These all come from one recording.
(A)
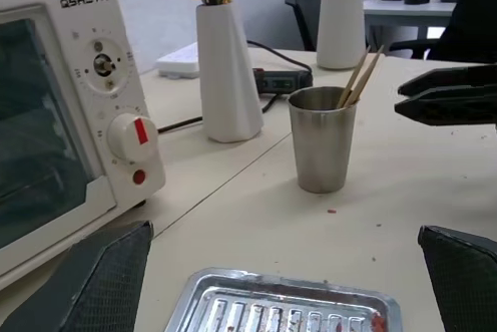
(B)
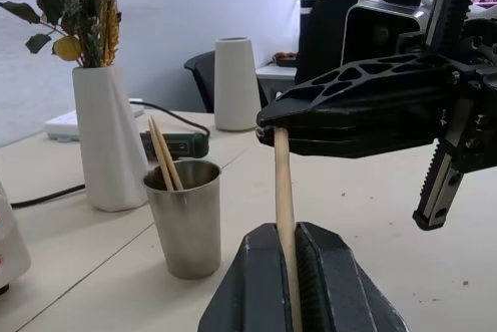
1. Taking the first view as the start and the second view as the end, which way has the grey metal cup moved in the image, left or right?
left
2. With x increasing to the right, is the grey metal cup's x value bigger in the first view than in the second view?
yes
